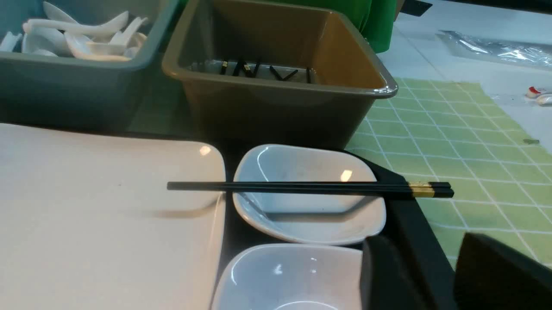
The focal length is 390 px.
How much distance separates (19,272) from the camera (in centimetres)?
26.3

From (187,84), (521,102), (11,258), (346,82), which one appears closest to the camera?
(11,258)

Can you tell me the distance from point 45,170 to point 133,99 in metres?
0.125

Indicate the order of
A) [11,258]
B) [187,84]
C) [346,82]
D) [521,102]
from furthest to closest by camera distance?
[521,102], [346,82], [187,84], [11,258]

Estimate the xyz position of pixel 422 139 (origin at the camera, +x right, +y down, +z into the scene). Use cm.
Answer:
(17.5, -2.9, 49.1)

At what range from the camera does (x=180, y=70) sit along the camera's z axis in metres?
0.354

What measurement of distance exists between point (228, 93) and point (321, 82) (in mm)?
235

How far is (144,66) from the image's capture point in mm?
385

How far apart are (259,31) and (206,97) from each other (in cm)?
26.2

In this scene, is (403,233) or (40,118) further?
(40,118)

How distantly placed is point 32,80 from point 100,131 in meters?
0.083

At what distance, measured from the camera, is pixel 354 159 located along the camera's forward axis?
0.358 meters

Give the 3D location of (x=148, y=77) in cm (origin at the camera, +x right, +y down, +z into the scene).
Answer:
(-17.1, -10.8, 49.8)

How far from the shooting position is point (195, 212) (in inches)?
12.73

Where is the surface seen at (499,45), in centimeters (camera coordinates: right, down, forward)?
(48.0, -26.0, 87.4)

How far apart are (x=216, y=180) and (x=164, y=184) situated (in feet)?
0.155

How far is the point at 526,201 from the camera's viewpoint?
0.403m

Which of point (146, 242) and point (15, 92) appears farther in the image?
point (15, 92)

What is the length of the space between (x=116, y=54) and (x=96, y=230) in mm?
252

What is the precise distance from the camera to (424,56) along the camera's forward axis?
767 millimetres

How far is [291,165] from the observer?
365 millimetres

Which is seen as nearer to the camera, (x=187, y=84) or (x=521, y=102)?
(x=187, y=84)

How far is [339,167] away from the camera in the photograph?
359 mm
